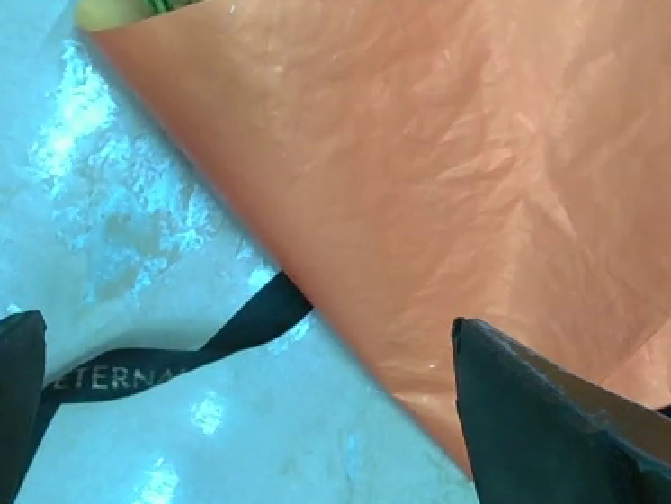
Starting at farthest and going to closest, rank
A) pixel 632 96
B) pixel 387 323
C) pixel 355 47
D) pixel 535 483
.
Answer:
pixel 387 323 > pixel 632 96 > pixel 355 47 > pixel 535 483

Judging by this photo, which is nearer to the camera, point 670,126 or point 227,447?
point 670,126

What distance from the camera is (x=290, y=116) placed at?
0.910 ft

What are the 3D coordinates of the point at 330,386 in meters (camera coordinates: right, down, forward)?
(-0.003, 0.065, 0.348)

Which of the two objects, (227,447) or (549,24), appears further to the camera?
(227,447)

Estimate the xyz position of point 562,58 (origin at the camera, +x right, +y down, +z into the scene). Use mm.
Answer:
(95, -81, 297)

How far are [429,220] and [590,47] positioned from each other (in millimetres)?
98

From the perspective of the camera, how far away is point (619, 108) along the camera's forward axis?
30.1cm

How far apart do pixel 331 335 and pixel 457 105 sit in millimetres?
125

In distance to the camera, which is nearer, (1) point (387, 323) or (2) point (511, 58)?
(2) point (511, 58)

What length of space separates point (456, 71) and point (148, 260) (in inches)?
6.21

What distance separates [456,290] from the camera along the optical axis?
329mm

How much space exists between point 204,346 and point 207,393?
22 mm

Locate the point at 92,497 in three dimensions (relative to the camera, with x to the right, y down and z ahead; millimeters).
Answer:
(-110, 111, 316)

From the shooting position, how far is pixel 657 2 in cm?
28.7

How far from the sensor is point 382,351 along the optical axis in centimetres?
33.4

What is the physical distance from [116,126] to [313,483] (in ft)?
0.64

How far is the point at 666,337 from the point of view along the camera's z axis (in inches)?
13.88

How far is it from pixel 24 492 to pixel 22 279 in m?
0.10

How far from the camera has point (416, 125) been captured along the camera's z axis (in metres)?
0.30

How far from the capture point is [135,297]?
0.31 metres

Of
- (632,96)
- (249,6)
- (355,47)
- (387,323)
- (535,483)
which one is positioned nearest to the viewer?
(535,483)

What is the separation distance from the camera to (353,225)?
12.06 inches
